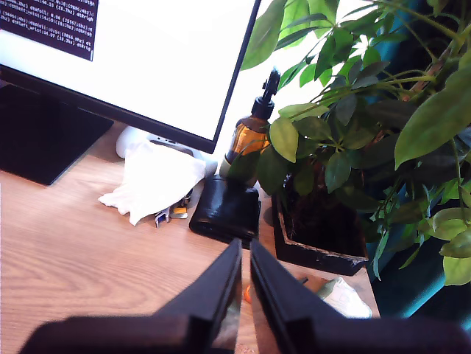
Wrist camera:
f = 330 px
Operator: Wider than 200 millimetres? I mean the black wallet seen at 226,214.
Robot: no
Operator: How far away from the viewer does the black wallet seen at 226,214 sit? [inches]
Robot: 18.2 inches
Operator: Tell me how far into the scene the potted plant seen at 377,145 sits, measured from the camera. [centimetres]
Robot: 33.7 centimetres
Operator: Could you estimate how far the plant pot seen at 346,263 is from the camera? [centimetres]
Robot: 45.2 centimetres
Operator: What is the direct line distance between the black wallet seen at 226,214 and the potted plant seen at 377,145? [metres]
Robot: 0.218 metres
